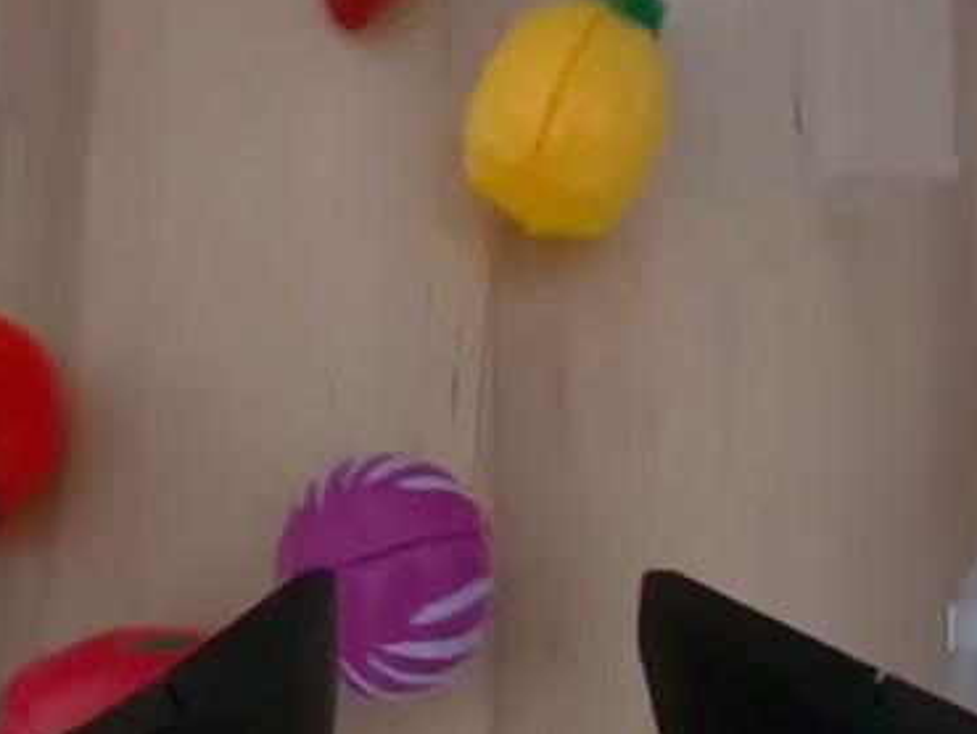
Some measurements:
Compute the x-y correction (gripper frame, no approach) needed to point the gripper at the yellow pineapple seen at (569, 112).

Right 2.4 cm, up 6.6 cm

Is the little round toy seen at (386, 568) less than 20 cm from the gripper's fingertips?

Yes

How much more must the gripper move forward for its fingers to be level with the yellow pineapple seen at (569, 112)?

11.3 cm

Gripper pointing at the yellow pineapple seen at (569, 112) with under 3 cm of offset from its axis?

No

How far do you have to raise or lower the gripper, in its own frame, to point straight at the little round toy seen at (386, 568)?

Down 2.5 cm

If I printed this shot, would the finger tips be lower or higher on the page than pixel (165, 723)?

Higher

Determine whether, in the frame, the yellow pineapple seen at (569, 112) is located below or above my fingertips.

Above

